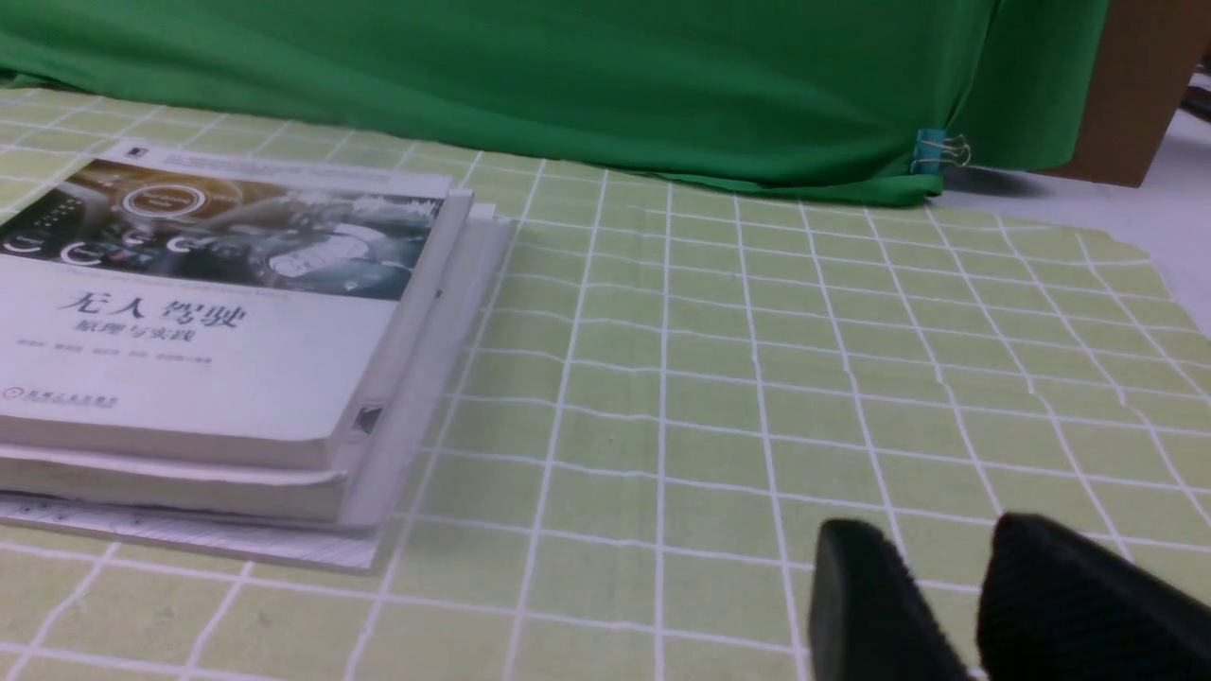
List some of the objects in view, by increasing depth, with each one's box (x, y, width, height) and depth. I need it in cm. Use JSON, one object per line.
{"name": "white book", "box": [0, 143, 472, 331], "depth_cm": 35.8}
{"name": "white book", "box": [0, 204, 502, 324], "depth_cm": 36.8}
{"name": "green cloth", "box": [0, 0, 1039, 205], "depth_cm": 58.1}
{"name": "blue binder clip", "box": [910, 129, 62, 45], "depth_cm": 58.8}
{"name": "green cloth", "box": [951, 0, 158, 169], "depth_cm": 59.5}
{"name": "brown cardboard box", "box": [1043, 0, 168, 186], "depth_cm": 60.9}

